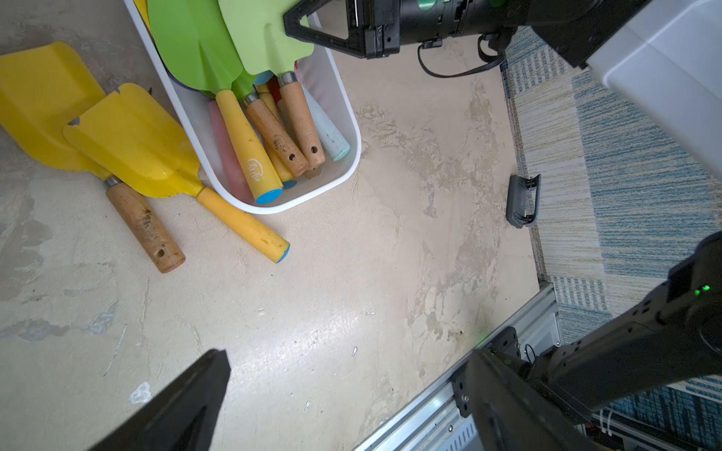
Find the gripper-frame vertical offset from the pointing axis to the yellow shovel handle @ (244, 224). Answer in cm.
3.2 centimetres down.

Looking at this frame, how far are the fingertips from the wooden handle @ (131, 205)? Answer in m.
0.224 metres.

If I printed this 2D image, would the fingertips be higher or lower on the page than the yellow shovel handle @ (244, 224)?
Lower.

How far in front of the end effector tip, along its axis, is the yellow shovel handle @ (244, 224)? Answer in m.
0.164 metres.

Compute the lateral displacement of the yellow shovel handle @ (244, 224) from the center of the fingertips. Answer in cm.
10.5 centimetres to the left.

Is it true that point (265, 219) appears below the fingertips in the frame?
No.

